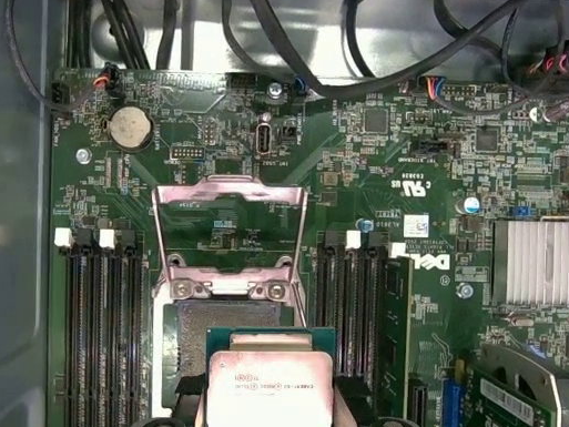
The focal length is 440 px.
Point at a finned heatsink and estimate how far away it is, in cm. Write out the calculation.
Position in the image: (542, 257)
Edges: (543, 222), (543, 304)
Span in pixels = 304 - 222 = 82 px
True span ≈ 4.1 cm
Depth = focal length × true span / span in pixels = 440 × 4.1 / 82 = 22.0 cm
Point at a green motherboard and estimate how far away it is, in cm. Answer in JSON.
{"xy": [390, 166], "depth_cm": 22.6}
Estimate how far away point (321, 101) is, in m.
0.224
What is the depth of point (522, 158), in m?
0.227
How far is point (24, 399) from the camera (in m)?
0.204
